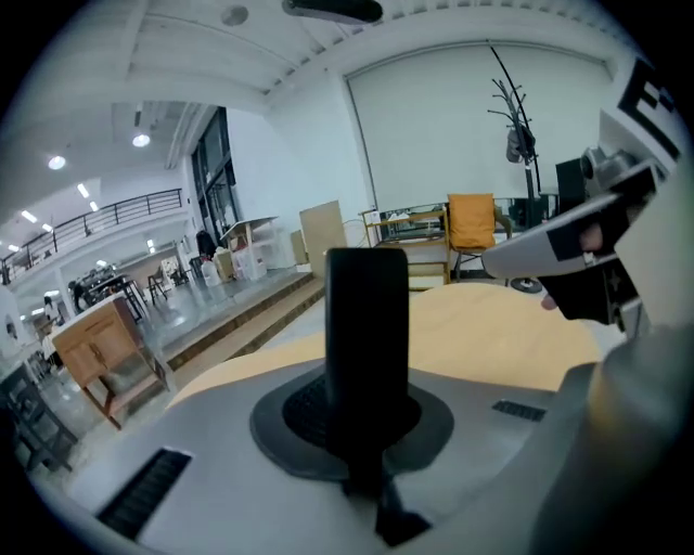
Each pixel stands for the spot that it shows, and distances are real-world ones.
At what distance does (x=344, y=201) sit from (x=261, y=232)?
33.54 inches

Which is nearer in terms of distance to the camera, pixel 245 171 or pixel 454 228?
pixel 454 228

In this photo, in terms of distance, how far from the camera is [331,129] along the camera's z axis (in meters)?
0.865

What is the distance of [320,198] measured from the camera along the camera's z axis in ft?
3.626

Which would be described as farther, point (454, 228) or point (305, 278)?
point (305, 278)

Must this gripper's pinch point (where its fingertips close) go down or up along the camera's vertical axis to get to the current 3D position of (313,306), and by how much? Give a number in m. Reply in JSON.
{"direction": "down", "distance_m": 0.121}

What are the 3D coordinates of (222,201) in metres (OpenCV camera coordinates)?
(-1.835, -1.162, 2.001)

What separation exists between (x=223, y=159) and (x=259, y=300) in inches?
88.41

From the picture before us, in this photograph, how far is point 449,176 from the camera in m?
0.781

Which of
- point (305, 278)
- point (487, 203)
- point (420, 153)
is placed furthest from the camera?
point (305, 278)

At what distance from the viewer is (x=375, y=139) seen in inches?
34.62

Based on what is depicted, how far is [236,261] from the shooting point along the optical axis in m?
1.353

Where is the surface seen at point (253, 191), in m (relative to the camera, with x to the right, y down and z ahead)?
(-0.900, -0.855, 1.380)

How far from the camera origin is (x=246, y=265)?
1.245 meters

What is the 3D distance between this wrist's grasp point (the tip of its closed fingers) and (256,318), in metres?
0.893

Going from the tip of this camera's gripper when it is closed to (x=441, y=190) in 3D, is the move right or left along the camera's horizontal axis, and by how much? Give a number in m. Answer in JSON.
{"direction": "right", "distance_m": 0.577}

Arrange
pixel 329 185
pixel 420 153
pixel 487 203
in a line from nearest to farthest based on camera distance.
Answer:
1. pixel 487 203
2. pixel 420 153
3. pixel 329 185

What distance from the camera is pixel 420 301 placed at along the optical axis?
33.1cm

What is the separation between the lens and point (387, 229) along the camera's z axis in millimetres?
1114

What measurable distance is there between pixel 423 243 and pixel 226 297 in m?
1.242

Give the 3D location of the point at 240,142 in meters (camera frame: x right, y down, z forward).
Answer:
(-1.089, -1.416, 1.240)

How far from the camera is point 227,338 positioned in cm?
67.3

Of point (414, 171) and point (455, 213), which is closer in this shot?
point (455, 213)

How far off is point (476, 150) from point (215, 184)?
318.3 centimetres

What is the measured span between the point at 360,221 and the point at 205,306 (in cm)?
117.6

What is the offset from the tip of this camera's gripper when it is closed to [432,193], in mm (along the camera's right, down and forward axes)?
(527, -572, 759)

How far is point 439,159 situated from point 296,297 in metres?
1.226
